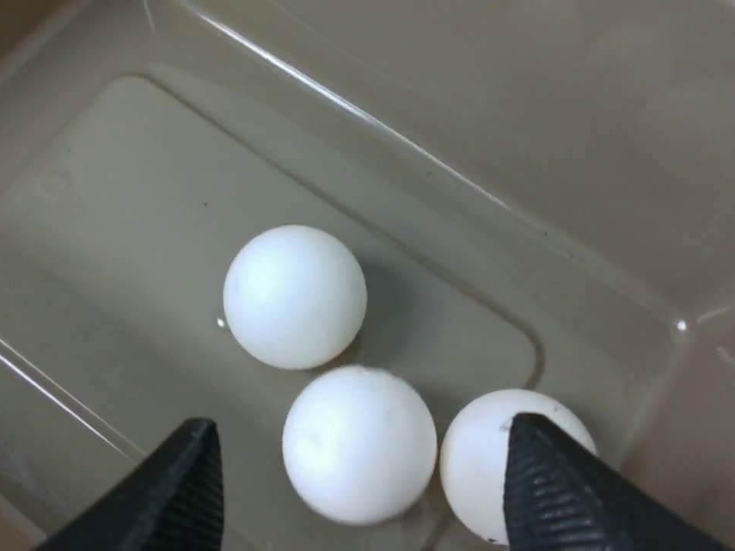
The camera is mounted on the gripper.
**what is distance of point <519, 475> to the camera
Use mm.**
110mm.

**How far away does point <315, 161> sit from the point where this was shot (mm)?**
229mm.

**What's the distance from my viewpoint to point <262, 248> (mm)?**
177mm.

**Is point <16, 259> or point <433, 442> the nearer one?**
Point <433, 442>.

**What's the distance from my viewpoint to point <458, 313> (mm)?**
213mm.

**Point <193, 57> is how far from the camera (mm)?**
240mm.

